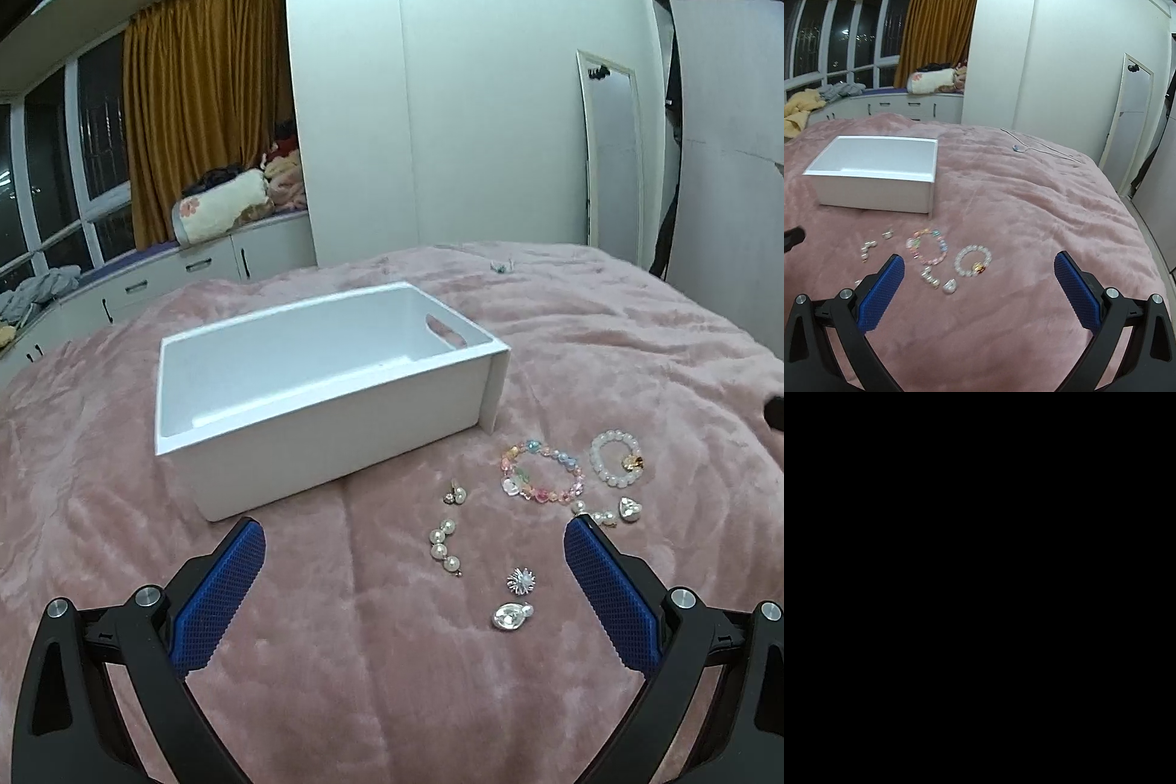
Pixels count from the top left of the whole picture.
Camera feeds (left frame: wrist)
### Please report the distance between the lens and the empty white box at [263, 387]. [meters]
About 0.401 meters.

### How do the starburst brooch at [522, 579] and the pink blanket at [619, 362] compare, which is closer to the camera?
The starburst brooch.

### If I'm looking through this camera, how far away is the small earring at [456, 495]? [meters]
About 0.291 meters.

